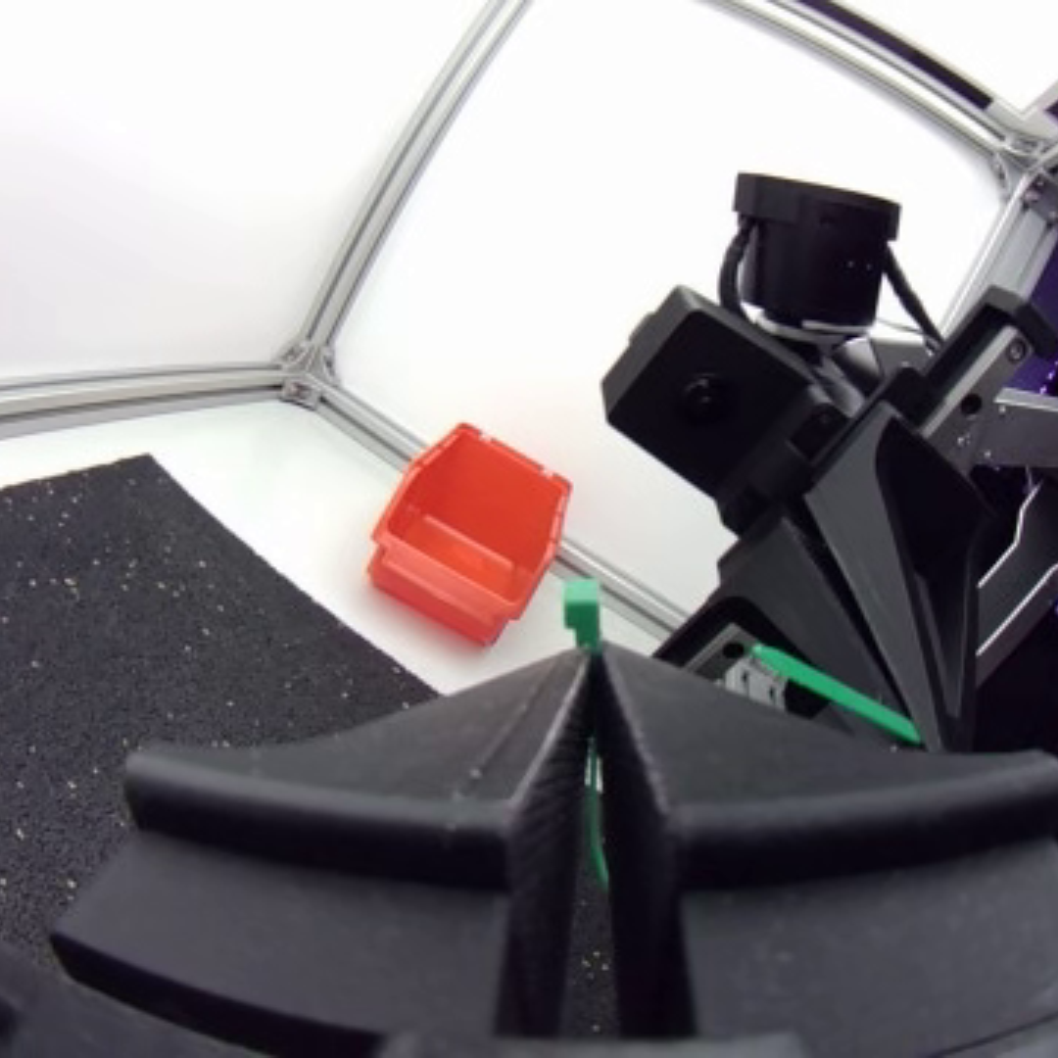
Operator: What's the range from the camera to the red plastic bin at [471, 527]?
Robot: 75.0 centimeters.
